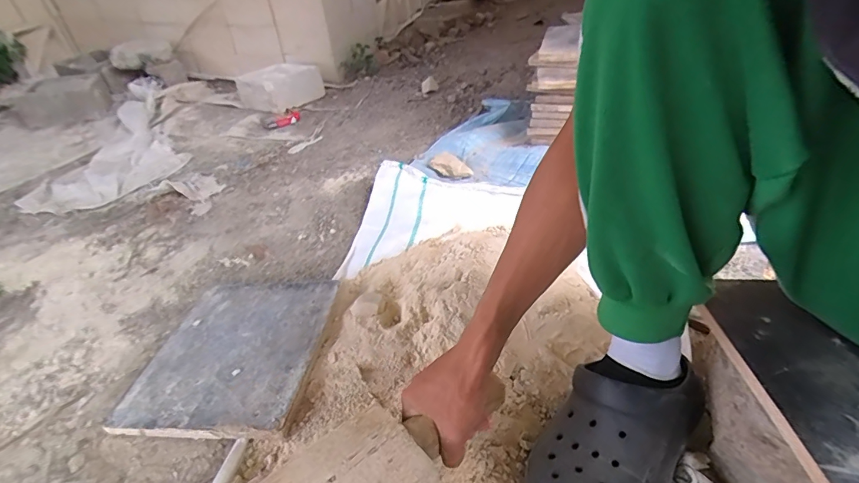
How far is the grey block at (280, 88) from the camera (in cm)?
143.7
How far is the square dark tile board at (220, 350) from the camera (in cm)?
58.7
